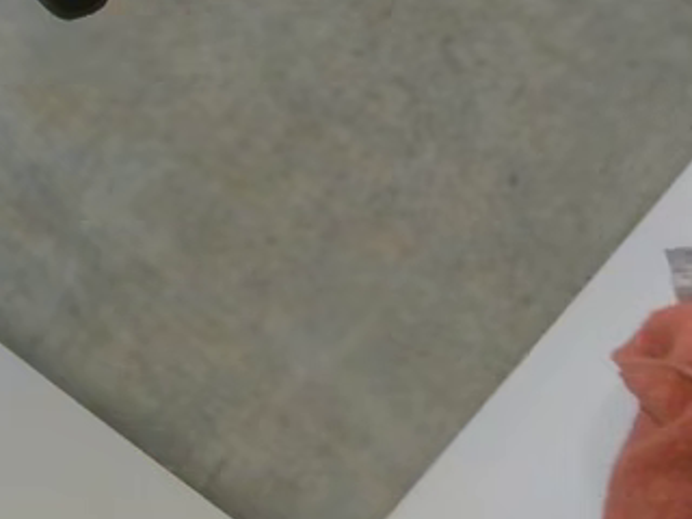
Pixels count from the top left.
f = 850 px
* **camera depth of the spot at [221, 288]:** 69.3 centimetres
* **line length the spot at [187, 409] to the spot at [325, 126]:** 25.8 centimetres
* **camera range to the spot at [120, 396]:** 71.2 centimetres
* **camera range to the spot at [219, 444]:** 71.9 centimetres
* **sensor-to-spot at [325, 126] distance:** 66.5 centimetres
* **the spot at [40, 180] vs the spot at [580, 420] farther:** The spot at [40, 180]
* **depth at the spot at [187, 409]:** 71.4 centimetres
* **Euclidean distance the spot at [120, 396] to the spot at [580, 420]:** 37.7 centimetres
